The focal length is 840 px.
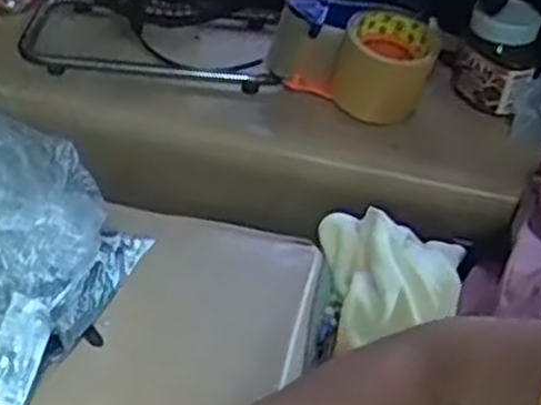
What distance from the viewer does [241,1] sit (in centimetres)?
97.5

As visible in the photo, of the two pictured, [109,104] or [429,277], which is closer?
[429,277]

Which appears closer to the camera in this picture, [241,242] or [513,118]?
[241,242]

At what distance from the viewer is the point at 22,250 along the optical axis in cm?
50.1

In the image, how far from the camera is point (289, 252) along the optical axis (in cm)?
67.1

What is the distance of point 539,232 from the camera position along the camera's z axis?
674 millimetres

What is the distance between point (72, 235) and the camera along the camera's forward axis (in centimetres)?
51.7

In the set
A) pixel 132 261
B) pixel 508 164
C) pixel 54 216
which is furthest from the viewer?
pixel 508 164

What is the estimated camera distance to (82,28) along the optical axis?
3.059ft

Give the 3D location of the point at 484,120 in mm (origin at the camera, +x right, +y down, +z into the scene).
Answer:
(218, -84, 874)

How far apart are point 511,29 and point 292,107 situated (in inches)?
8.81

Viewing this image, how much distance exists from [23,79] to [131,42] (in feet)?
0.403

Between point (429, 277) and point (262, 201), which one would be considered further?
point (262, 201)

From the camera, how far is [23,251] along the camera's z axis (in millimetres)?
501

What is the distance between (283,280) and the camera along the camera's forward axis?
0.667m

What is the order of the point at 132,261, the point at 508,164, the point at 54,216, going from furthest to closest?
1. the point at 508,164
2. the point at 132,261
3. the point at 54,216

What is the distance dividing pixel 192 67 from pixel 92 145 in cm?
13.6

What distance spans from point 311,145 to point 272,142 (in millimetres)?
39

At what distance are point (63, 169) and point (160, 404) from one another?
0.673 ft

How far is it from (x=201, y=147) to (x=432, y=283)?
0.286 meters

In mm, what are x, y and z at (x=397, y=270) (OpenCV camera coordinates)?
(95, 51, 642)

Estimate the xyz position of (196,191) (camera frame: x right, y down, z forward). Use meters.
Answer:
(-0.077, -0.012, 0.871)

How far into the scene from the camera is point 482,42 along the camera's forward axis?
2.731ft
